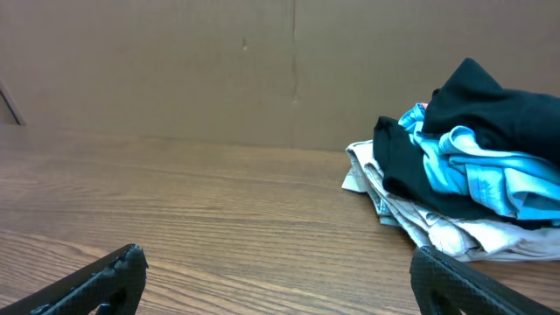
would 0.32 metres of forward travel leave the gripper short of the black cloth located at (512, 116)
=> no
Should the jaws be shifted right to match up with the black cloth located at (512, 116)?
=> yes
